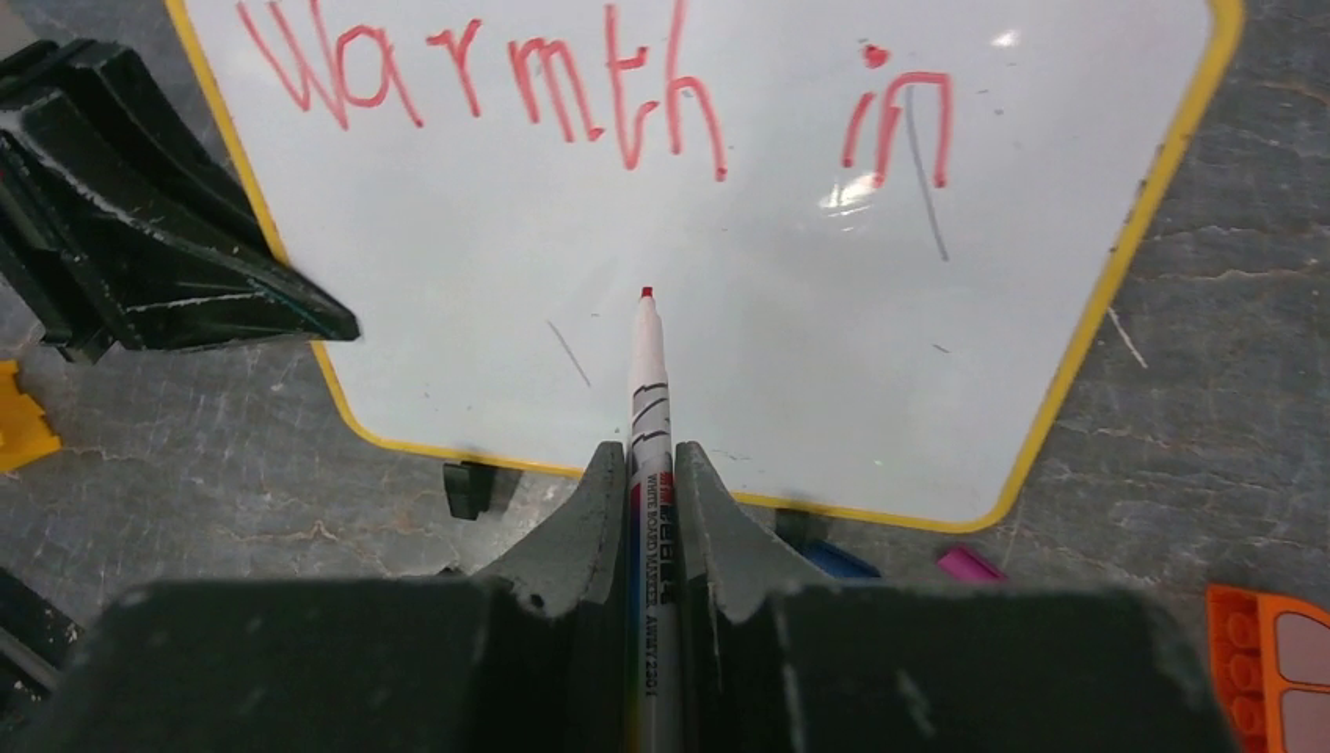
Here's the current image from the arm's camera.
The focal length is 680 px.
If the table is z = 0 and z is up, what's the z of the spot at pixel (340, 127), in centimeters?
13.7cm

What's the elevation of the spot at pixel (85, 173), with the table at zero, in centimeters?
15.4cm

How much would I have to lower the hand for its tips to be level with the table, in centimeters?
17.9cm

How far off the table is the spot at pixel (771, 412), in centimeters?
6.2cm

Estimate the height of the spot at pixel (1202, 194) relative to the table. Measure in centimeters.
0.0cm

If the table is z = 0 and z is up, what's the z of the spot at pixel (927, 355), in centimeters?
8.8cm

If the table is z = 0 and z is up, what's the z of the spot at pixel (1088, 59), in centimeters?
16.0cm

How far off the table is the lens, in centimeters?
32.7cm

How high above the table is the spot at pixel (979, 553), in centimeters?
0.0cm

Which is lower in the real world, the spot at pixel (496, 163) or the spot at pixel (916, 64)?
the spot at pixel (496, 163)

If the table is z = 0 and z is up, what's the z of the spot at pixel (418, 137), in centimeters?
13.6cm

